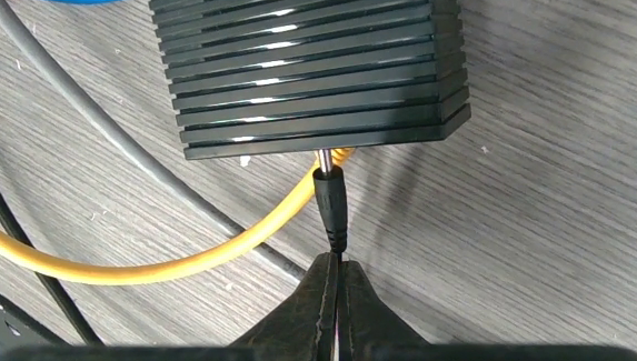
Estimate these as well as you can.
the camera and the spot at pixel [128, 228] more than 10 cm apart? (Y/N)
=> Y
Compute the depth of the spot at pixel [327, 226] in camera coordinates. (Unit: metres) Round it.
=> 0.13 m
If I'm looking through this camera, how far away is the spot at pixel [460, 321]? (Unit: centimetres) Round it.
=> 15 cm
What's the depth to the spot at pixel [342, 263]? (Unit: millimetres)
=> 135 mm
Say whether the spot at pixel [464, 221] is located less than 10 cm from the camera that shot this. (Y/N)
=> N
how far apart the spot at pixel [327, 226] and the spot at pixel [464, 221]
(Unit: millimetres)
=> 41 mm
